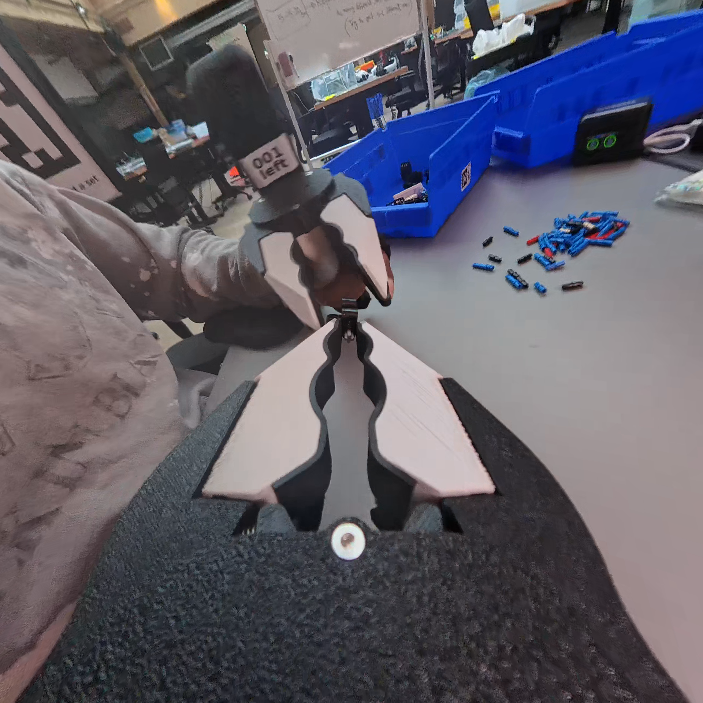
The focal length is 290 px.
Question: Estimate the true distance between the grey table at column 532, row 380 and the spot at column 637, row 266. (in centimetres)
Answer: 16.5cm

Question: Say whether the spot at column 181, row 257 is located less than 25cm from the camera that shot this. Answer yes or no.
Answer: no

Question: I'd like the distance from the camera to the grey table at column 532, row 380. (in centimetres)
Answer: 21.9cm

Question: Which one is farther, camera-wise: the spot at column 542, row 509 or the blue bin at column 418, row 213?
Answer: the blue bin at column 418, row 213

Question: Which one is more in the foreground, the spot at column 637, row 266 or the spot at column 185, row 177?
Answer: the spot at column 637, row 266

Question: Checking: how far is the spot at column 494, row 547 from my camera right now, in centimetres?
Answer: 5.5cm

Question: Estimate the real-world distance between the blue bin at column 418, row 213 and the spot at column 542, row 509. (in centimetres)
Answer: 39.3cm

